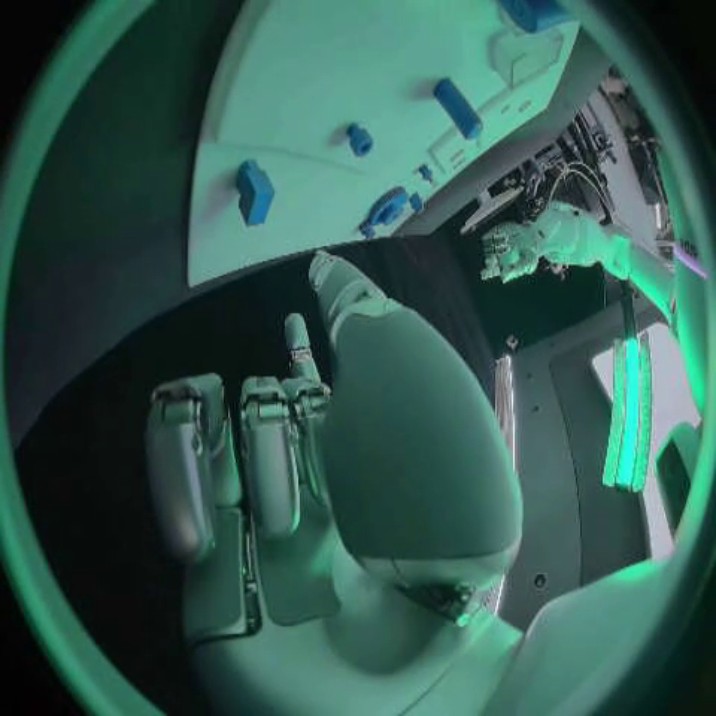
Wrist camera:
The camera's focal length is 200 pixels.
Comparing the spot at pixel [221, 260] with the spot at pixel [439, 299], the nearer to the camera is the spot at pixel [221, 260].
The real-world distance between the spot at pixel [487, 363] and the spot at pixel [221, 260] is approximately 2.024 meters.
Of the spot at pixel [261, 167] and the spot at pixel [487, 202], nearest the camera position is the spot at pixel [261, 167].
